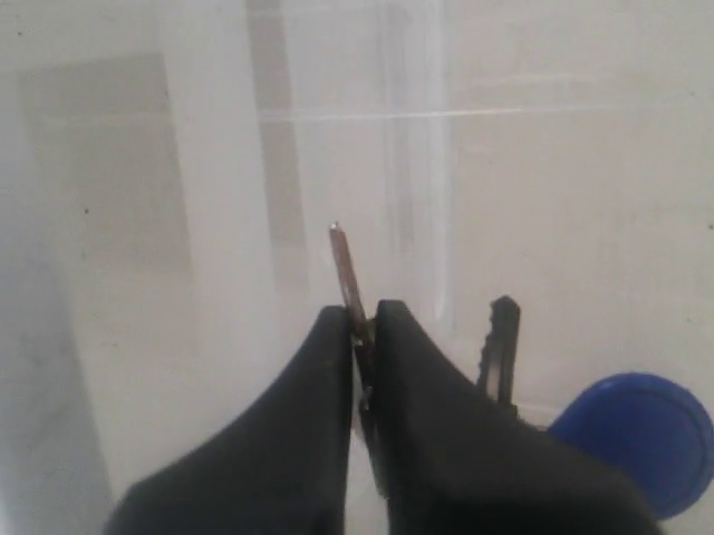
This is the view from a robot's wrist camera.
Seen from the camera, which is farther off, the spot at (x=443, y=137) or the spot at (x=39, y=427)?
The spot at (x=39, y=427), by depth.
Seen from the camera, which is farther off, the spot at (x=42, y=56) or the spot at (x=705, y=80)?
The spot at (x=42, y=56), by depth.
Seen from the camera, which is farther off, the spot at (x=560, y=23) or the spot at (x=40, y=357)?
The spot at (x=40, y=357), by depth.
Compute the depth of the spot at (x=108, y=28) in camera coordinates. Round it.
Estimated at 35 cm.
Measure how far the spot at (x=40, y=357) and the spot at (x=42, y=56) are from each other. Round it.
They're about 20 cm apart.
